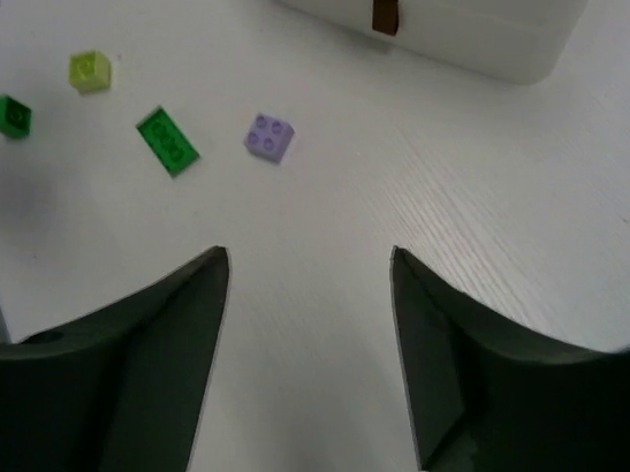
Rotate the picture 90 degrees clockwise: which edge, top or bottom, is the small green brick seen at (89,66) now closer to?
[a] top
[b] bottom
[a]
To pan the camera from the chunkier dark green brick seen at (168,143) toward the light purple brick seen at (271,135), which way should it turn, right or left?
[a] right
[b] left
[a]
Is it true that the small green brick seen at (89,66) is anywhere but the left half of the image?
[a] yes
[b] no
[b]
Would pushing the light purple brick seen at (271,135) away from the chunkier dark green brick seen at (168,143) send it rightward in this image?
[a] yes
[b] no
[a]
